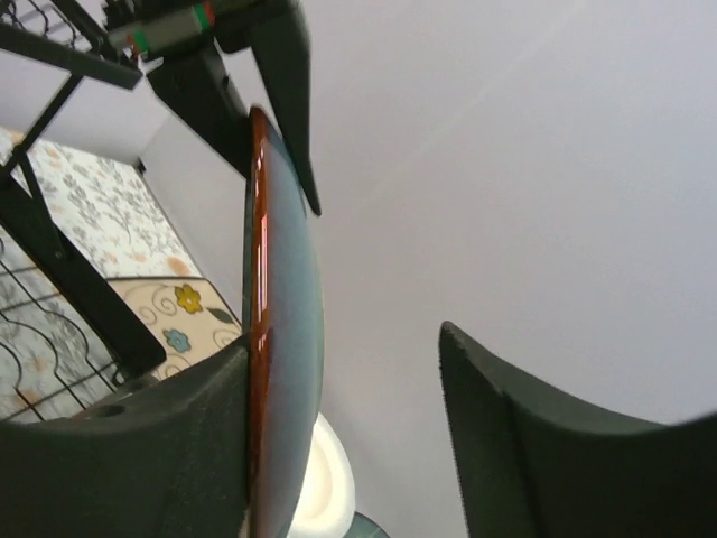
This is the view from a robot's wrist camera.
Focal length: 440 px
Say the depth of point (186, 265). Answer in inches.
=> 27.4 inches.
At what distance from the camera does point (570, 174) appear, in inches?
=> It's 21.7 inches away.
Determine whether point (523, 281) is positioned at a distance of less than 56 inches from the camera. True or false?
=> True.
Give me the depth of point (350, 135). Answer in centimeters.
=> That's 66.4 centimeters.
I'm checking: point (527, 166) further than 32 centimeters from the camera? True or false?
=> True.
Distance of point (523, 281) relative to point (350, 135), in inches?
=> They're about 13.0 inches apart.
